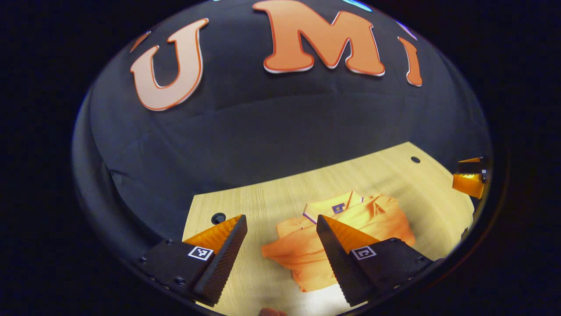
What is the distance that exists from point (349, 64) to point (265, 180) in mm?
497

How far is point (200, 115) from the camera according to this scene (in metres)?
0.312

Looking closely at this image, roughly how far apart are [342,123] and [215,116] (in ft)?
1.220

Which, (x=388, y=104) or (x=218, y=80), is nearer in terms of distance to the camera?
(x=218, y=80)

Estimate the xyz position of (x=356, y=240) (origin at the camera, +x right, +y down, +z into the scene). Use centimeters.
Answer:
(6.1, 7.2, 8.3)

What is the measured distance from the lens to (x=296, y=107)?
13.65 inches

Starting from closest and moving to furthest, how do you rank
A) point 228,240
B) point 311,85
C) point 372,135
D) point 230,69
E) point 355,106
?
point 228,240 → point 230,69 → point 311,85 → point 355,106 → point 372,135

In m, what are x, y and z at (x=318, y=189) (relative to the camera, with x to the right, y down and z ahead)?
(0.120, 0.103, 0.422)

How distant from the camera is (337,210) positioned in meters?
0.338

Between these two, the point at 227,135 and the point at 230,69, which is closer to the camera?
the point at 230,69

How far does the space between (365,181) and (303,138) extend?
0.264 metres

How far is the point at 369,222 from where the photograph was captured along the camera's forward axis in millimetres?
268

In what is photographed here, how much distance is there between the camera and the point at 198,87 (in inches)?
10.31

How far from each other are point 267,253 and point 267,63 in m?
0.498

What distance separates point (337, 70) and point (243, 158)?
15.95 inches

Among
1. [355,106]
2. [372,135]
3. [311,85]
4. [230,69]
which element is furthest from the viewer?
[372,135]

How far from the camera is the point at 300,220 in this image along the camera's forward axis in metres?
0.330

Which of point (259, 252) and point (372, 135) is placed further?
point (372, 135)

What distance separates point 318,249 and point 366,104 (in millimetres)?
489

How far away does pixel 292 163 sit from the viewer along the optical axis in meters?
0.462

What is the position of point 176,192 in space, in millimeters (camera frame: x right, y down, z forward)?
(-402, 139, 420)

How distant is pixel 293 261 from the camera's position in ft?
0.742

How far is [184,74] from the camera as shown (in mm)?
228
